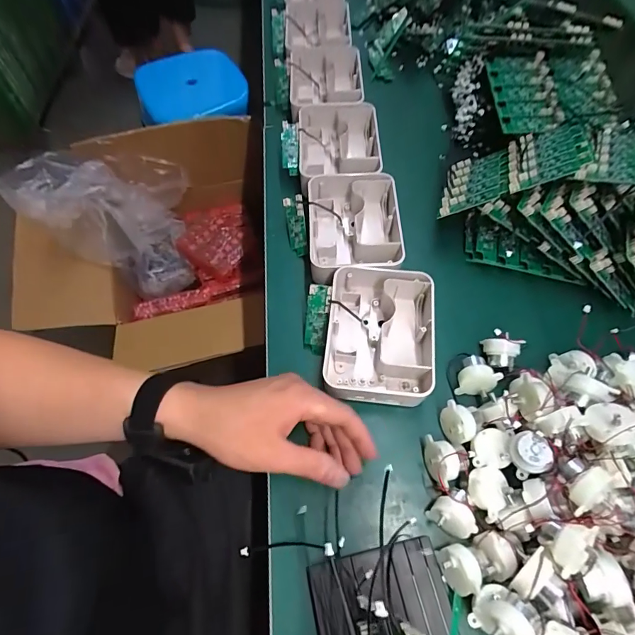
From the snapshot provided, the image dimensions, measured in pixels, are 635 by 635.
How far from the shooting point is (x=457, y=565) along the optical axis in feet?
0.97

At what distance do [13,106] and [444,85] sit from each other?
1454mm

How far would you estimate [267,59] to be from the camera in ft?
1.98

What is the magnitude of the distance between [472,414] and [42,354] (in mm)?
358

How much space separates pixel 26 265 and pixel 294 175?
86.1 cm

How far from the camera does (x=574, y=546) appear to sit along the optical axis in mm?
269

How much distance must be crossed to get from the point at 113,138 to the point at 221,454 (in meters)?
0.78

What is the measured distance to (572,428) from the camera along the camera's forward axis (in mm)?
296

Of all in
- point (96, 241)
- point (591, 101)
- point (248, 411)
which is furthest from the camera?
point (96, 241)

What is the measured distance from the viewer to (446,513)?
0.31m

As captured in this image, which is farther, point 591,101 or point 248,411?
point 591,101

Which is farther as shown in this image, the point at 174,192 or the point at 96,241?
the point at 174,192

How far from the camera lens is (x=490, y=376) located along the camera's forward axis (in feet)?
1.18

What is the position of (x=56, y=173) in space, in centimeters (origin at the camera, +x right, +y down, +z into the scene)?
(-55.8, -30.8, 84.6)

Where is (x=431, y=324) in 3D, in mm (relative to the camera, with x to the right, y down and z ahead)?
(106, 6, 370)

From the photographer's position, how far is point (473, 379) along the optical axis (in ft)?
1.19

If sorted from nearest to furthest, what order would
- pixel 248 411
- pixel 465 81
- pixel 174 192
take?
pixel 248 411, pixel 465 81, pixel 174 192

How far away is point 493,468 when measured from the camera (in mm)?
325

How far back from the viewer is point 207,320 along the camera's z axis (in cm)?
86.3

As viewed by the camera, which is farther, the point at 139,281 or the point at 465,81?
the point at 139,281

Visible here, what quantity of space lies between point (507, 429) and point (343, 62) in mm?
525

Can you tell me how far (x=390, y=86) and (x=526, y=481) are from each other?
0.55 m

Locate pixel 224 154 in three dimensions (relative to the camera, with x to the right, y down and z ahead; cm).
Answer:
(-21.6, -37.8, 91.9)
